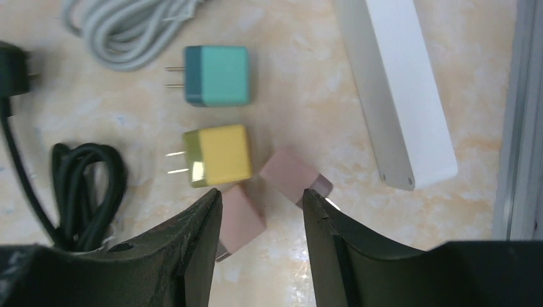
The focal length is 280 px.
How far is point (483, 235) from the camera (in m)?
0.225
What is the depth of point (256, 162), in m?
0.222
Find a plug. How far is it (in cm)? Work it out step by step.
Location: (218, 67)
Edges: (207, 46), (207, 106)
Apparent size = 106 - 46 = 60 px
Physical size ≈ 4.2 cm
Depth = focal length * physical size / apparent size = 280 * 4.2 / 60 = 19.6 cm
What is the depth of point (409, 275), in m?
0.046
